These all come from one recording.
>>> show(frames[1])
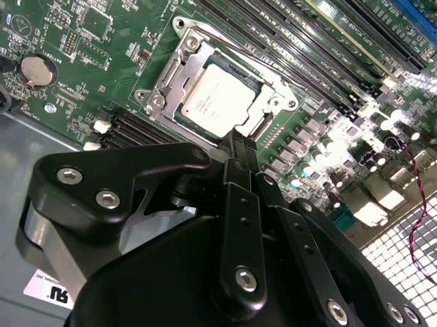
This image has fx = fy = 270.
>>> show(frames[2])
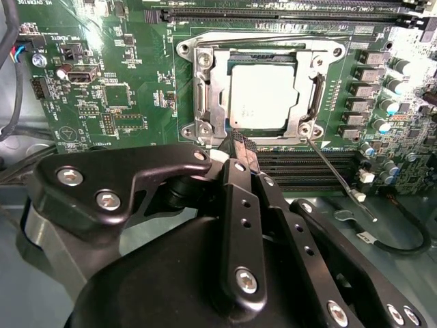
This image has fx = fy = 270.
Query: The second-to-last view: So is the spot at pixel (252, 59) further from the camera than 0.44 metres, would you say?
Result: nope
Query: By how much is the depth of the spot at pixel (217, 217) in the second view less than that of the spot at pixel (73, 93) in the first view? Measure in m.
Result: 0.099 metres
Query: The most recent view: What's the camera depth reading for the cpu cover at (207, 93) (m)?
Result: approx. 0.171 metres
